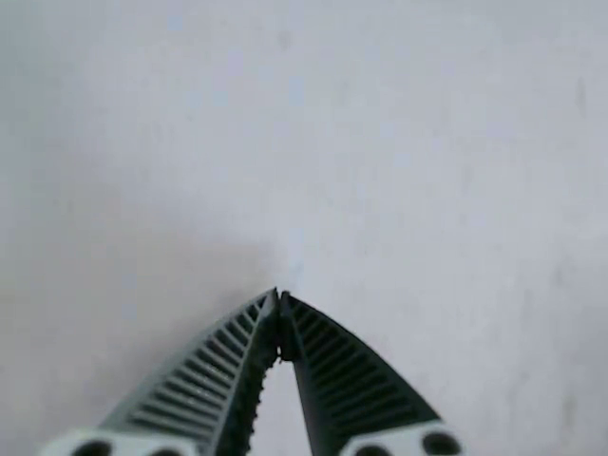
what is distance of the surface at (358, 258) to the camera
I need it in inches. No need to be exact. 6
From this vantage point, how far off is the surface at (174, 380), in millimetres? 89
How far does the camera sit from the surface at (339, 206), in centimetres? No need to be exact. 15
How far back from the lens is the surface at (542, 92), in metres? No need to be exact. 0.17
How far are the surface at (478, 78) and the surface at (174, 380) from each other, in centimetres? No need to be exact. 15
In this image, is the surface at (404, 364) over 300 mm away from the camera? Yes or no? no
